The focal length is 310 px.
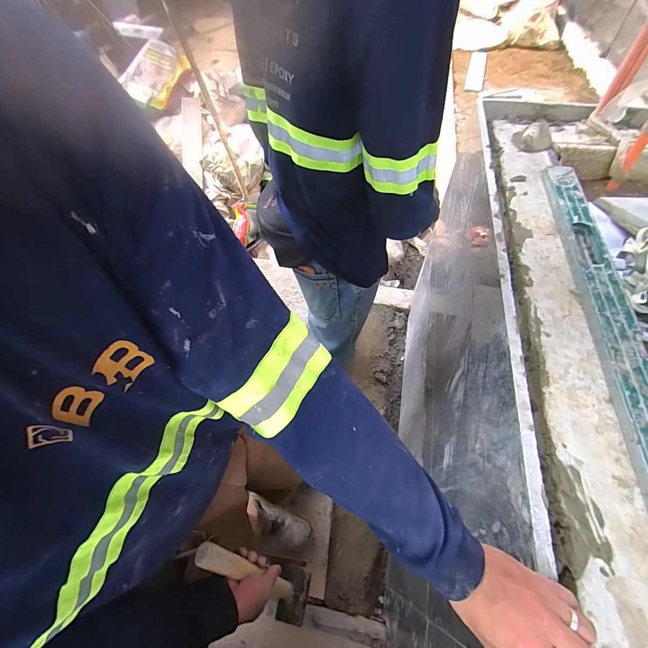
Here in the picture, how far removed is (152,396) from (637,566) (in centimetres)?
51.3

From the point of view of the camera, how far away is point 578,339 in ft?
1.624

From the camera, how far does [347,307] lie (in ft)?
2.467

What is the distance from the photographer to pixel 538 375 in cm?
46.2

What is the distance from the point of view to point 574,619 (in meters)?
0.271

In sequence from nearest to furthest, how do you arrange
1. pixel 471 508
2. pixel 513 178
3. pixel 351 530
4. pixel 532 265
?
pixel 471 508 → pixel 532 265 → pixel 513 178 → pixel 351 530

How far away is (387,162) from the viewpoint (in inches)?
16.26

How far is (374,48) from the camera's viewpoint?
31.5 centimetres

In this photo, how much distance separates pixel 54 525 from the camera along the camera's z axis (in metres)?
0.215

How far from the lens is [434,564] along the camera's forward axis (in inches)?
11.31

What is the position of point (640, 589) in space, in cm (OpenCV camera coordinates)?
(32.6, 27.3, 32.3)

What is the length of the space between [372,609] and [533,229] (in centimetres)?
120.2

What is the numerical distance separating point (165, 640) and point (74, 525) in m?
0.227

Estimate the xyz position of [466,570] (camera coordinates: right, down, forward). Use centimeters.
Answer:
(13.2, 22.9, 29.2)

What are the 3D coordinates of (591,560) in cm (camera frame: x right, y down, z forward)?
(28.9, 25.4, 33.9)

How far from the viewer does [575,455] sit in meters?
0.400

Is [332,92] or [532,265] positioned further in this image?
[532,265]

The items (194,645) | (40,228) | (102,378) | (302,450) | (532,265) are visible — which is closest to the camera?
(40,228)

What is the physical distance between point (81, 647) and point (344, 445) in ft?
1.013

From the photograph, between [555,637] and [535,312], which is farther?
[535,312]

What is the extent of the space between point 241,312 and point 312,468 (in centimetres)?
14.5

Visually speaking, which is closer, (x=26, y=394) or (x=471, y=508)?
(x=26, y=394)

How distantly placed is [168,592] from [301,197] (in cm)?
59.0
